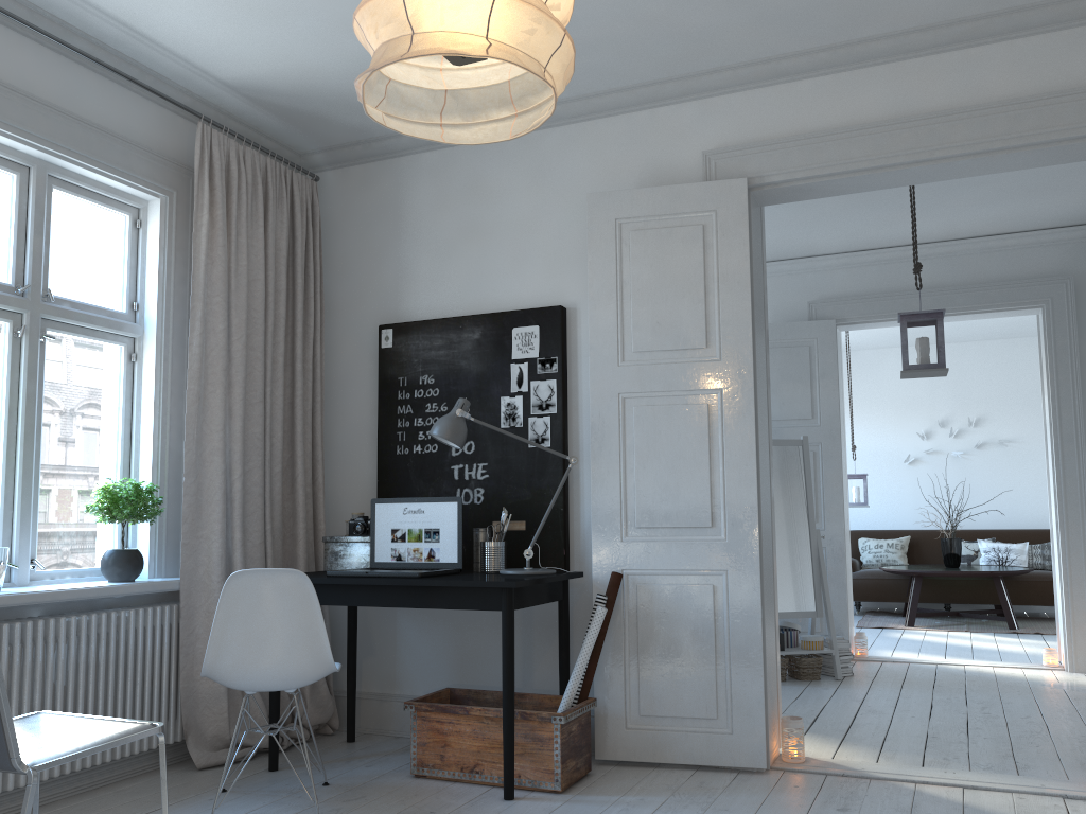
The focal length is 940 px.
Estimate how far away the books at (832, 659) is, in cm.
583.4
